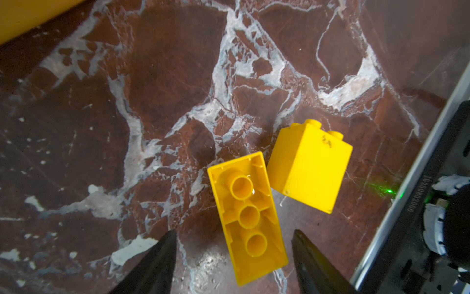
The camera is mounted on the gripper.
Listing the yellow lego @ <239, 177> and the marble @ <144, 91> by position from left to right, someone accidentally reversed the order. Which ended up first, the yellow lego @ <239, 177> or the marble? The yellow lego.
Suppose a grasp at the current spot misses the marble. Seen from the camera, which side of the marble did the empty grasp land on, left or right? Right.
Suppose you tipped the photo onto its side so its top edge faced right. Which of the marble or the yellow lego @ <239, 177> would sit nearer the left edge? The yellow lego.
